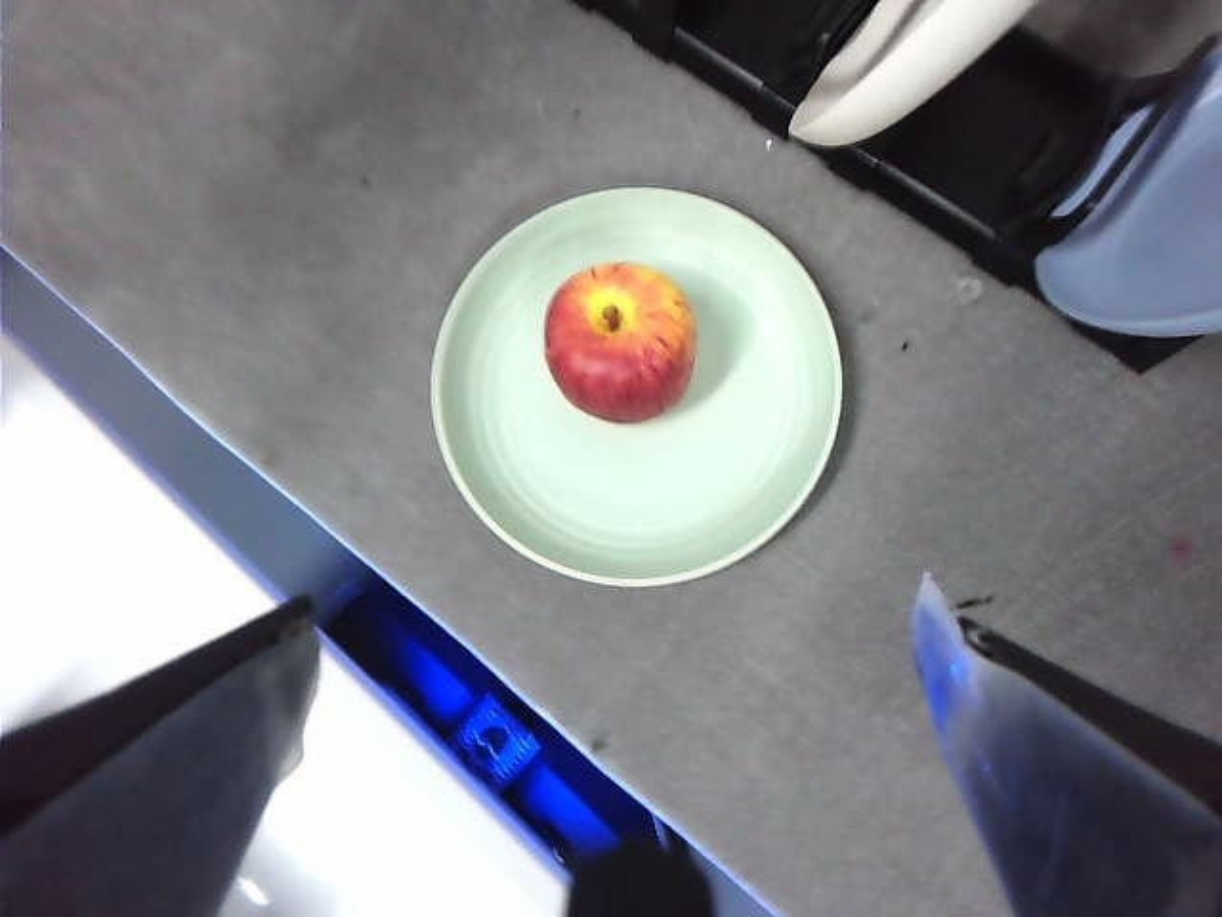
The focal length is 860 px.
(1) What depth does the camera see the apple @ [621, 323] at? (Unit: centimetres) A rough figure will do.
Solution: About 38 cm.
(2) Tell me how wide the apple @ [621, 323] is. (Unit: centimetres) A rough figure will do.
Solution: I'd put it at 7 cm.
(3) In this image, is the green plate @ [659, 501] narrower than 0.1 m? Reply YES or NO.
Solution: NO
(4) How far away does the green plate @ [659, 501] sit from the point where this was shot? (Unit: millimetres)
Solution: Maybe 424 mm.
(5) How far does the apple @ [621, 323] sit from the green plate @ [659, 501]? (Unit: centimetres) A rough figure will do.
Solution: Straight line: 9 cm.
